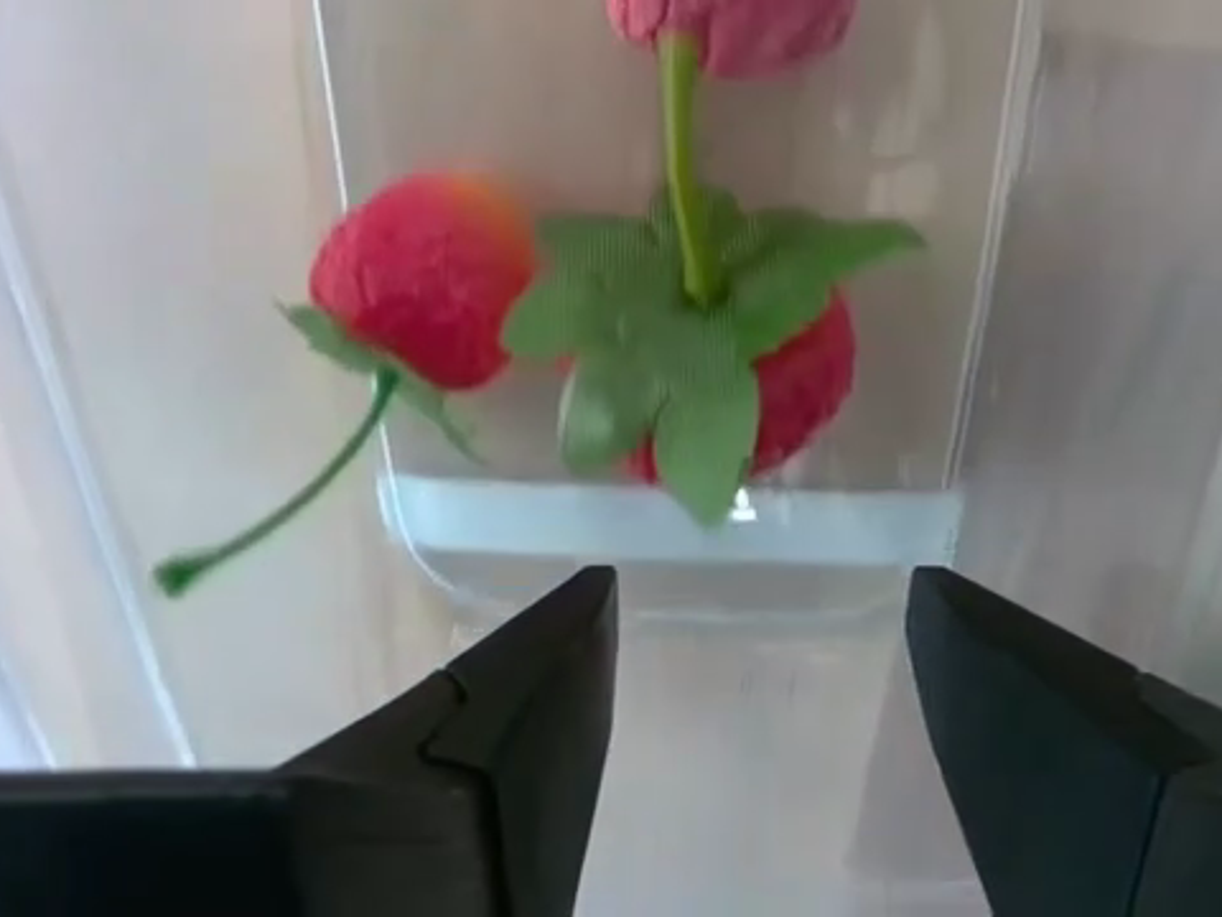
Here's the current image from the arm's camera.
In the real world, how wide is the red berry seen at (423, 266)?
1.9 centimeters

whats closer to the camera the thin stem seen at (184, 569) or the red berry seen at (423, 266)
Going with the red berry.

